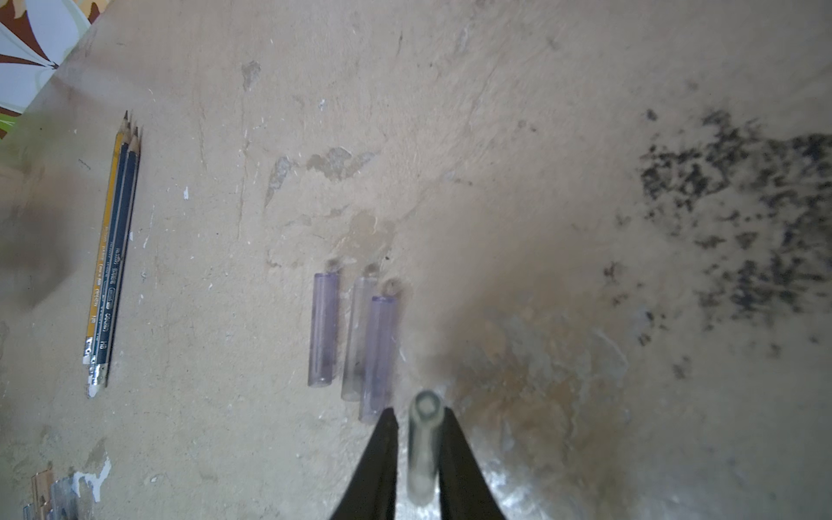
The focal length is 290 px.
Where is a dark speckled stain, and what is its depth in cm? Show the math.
Position in the image: (749, 185)
Opposite edges: (736, 126), (736, 319)
Apparent size = 319 − 126 = 193 px
Actual size ≈ 5.2 cm
Depth = focal length × actual size / apparent size = 290 × 5.2 / 193 = 7.8 cm
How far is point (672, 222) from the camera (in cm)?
8.9
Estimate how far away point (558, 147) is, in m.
0.103
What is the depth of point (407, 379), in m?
0.119
